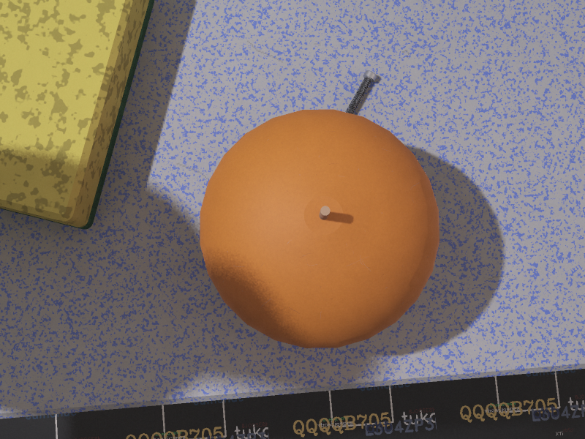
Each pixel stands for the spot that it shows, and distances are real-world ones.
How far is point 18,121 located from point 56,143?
0.015 m

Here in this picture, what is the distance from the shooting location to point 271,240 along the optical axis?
21.7cm

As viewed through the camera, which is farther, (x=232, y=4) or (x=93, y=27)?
(x=232, y=4)

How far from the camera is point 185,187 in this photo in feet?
0.937

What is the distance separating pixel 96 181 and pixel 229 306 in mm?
71

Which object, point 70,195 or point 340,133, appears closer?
point 340,133

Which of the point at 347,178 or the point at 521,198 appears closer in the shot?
the point at 347,178

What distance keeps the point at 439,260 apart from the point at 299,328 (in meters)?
0.077

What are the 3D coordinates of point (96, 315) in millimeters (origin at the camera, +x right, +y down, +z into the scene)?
(-69, 34, 280)

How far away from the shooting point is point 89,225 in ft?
0.920

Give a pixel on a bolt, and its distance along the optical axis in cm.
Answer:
(361, 91), 28.6 cm

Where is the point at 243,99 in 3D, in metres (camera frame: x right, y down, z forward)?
(-0.018, -0.044, 0.289)

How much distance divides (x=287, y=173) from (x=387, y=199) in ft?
0.094

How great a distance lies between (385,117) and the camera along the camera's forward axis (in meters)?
0.289

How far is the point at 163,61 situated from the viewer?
0.954 ft

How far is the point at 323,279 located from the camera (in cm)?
21.6

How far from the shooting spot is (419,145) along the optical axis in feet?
0.943

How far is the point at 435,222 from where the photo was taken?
0.235 meters
